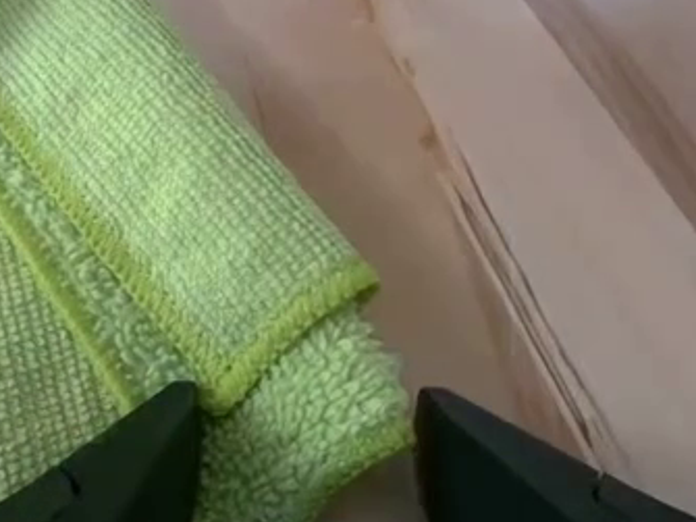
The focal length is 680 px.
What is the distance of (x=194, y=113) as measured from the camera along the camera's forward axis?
0.117 m

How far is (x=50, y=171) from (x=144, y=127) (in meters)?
0.020

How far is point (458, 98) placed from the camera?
5.59 inches

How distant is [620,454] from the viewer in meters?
0.108

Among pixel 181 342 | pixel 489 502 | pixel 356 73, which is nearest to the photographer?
pixel 489 502

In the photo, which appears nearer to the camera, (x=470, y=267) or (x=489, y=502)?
(x=489, y=502)

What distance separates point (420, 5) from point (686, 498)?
0.363ft

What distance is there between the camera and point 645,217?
0.131 m

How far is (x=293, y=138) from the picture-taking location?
0.441 feet

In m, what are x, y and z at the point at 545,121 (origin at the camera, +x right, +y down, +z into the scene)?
(0.038, -0.027, 0.141)

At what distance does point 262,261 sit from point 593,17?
10.0cm

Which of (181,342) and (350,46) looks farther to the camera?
(350,46)

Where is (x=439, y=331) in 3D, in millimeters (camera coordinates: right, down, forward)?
(15, 12, 116)

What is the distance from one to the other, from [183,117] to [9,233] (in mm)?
37

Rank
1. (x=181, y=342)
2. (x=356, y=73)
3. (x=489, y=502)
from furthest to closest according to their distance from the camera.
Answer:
(x=356, y=73) → (x=181, y=342) → (x=489, y=502)

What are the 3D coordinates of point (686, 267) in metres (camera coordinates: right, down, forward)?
(0.059, 0.001, 0.127)

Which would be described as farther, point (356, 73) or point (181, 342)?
point (356, 73)

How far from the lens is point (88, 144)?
12.0 cm

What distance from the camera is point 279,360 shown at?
101mm

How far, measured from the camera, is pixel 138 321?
0.355ft

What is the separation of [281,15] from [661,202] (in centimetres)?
8.6

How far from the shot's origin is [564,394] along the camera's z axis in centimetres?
11.3

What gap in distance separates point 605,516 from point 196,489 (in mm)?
58
